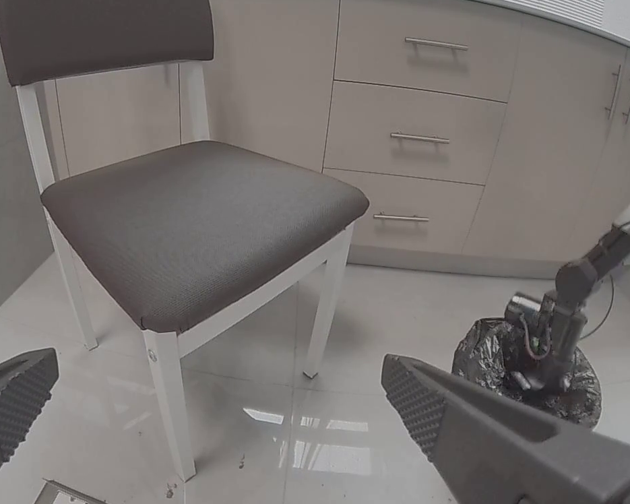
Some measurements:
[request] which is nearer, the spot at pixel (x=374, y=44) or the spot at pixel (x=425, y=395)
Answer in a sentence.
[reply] Pretty sure it's the spot at pixel (x=425, y=395).
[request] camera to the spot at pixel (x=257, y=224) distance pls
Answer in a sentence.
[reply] I'd say 40.3 centimeters.
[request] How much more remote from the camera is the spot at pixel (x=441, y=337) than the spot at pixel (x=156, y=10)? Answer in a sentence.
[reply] The spot at pixel (x=441, y=337) sits 49.0 centimeters further back.
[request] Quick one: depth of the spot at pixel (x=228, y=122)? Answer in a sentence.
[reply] The spot at pixel (x=228, y=122) sits about 80.6 centimeters away.
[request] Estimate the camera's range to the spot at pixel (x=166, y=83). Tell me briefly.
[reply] Roughly 73.2 centimeters.
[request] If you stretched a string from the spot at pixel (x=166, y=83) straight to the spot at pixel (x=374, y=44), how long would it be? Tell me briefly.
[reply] Approximately 51.1 centimeters.
